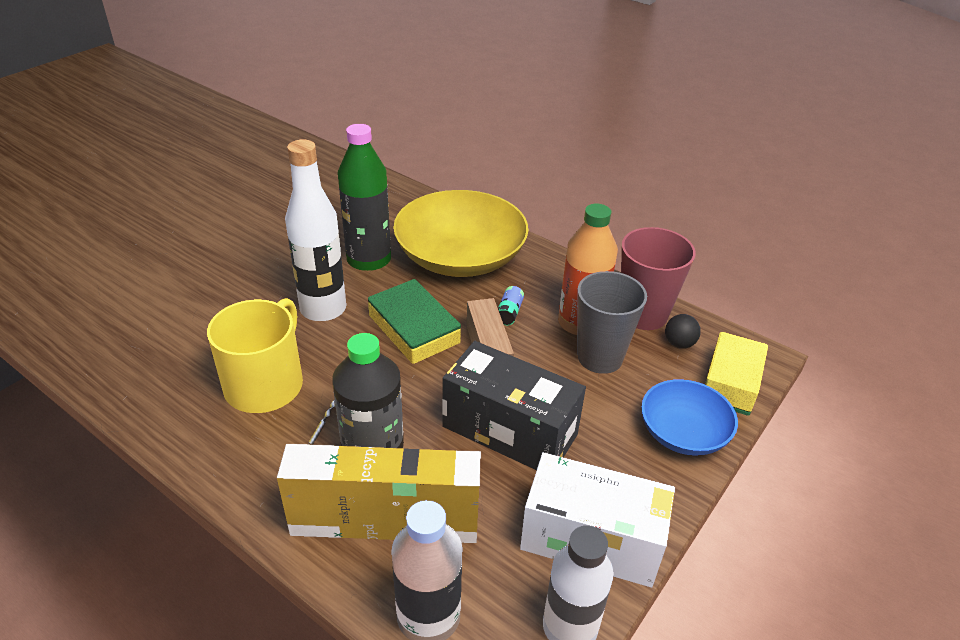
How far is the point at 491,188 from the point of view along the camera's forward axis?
2474 mm

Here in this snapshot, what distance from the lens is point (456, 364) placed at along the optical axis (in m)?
0.817

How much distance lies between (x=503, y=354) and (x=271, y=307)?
10.57 inches

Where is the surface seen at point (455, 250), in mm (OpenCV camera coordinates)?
(-35, -99, 1096)

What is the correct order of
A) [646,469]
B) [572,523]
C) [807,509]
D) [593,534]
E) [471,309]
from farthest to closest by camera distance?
[807,509] → [471,309] → [646,469] → [572,523] → [593,534]

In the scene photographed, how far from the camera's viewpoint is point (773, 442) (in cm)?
171.2

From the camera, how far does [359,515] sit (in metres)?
0.719

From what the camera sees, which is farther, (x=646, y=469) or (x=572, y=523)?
(x=646, y=469)

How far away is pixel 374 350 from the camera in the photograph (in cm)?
73.0

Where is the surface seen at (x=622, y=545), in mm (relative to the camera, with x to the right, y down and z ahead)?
(127, 201, 688)

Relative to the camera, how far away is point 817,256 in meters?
2.248

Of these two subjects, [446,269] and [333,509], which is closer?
[333,509]

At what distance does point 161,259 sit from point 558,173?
169.6 cm

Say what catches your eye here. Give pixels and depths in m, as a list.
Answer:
- bottle (364, 202): 0.989 m
- cup (657, 280): 0.919 m

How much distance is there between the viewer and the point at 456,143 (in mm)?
2688

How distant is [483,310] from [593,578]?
16.10 inches

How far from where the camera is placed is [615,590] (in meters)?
0.712

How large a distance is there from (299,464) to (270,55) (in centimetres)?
287.9
